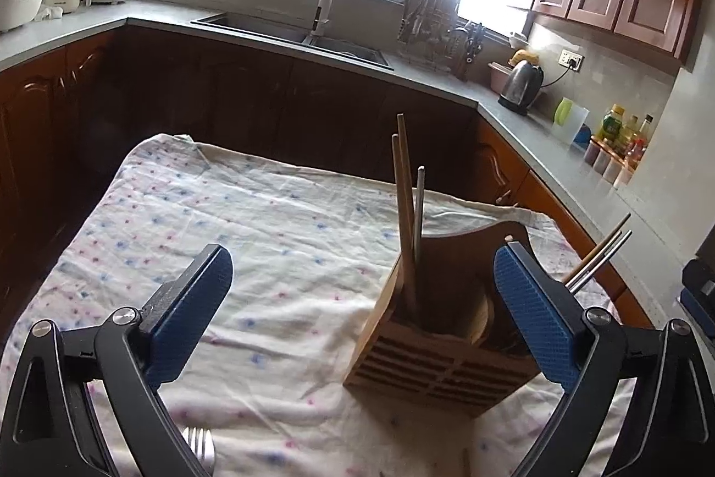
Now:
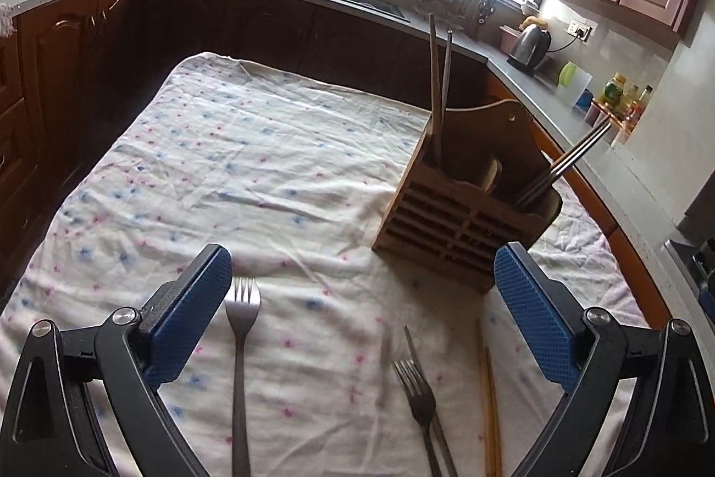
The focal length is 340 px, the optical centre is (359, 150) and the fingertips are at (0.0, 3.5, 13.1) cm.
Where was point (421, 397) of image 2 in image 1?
out of view
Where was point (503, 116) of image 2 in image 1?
[492, 238]
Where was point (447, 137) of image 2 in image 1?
[425, 268]
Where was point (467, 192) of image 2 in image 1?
[450, 345]
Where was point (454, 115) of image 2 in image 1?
[433, 242]
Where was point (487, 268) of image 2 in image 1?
[476, 401]
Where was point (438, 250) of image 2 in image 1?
[418, 389]
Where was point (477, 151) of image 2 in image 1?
[463, 279]
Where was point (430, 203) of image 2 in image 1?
[406, 354]
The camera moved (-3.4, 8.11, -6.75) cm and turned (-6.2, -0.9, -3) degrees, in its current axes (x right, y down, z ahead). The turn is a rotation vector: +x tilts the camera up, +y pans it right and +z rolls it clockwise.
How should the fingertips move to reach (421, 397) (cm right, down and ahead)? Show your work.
Same point in image 1: out of view, so can't triangulate
Depth ≈ 20.8 cm
Right of the camera ≈ 4.8 cm
Down from the camera ≈ 18.9 cm
Offset = (right, down, depth) − fingertips = (4.8, 18.9, 20.8) − (0.0, 3.5, 13.1) = (4.8, 15.4, 7.7) cm
Between the fingers? no
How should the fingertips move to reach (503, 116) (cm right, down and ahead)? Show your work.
Same point in image 1: (492, 238)
Lens distortion: too large to triangulate
Depth ≈ 31.0 cm
Right of the camera ≈ 14.0 cm
Down from the camera ≈ -3.3 cm
Offset = (right, down, depth) − fingertips = (14.0, -3.3, 31.0) − (0.0, 3.5, 13.1) = (14.0, -6.8, 17.9) cm
Between the fingers? no
